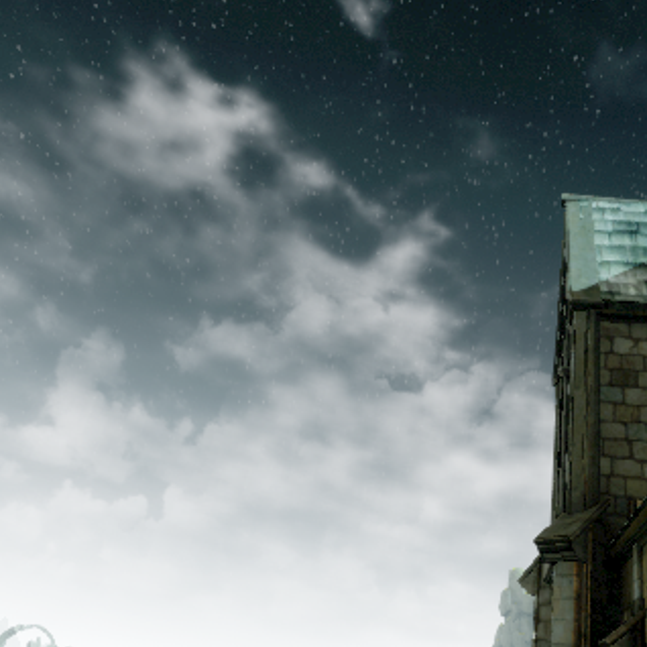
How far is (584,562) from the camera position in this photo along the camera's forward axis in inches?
448

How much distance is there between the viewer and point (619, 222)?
684 inches

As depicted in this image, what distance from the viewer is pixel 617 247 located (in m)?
16.5

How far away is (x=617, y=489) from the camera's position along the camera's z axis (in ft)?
40.6

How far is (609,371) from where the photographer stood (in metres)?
13.7

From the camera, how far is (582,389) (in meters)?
13.6

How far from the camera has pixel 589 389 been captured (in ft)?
44.2

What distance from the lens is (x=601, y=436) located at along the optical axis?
42.7 ft
